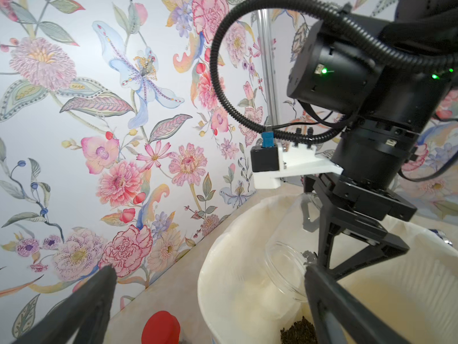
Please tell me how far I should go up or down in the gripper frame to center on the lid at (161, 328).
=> Down: 332 millimetres.
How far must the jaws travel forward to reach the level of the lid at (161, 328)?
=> 135 millimetres.
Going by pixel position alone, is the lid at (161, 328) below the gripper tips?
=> Yes.
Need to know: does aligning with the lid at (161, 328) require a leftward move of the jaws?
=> Yes.
